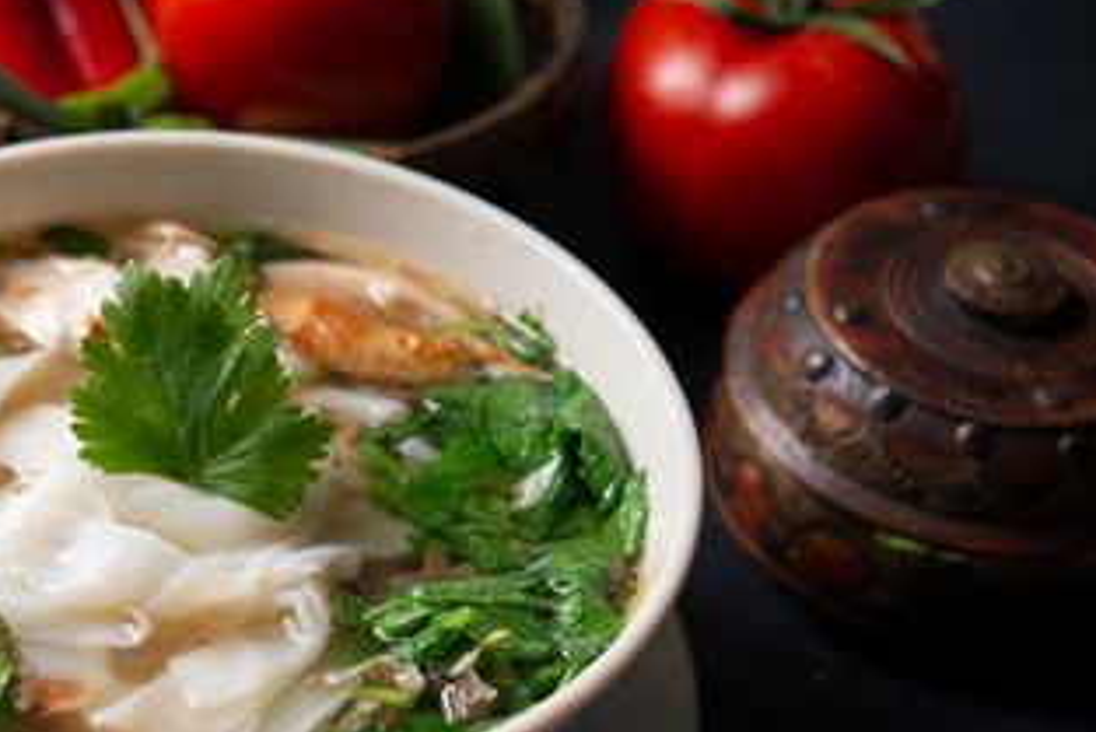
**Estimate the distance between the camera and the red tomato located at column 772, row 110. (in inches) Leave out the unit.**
24.8

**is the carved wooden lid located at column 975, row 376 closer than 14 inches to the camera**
Nope.

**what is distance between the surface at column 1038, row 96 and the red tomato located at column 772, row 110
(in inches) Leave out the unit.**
5.0

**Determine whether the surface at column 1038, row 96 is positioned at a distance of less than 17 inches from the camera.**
Nope.

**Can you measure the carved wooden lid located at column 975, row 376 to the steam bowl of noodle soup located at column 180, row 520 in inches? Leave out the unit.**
6.0

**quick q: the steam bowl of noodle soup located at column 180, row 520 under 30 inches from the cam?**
Yep.

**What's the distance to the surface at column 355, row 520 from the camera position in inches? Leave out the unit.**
20.0

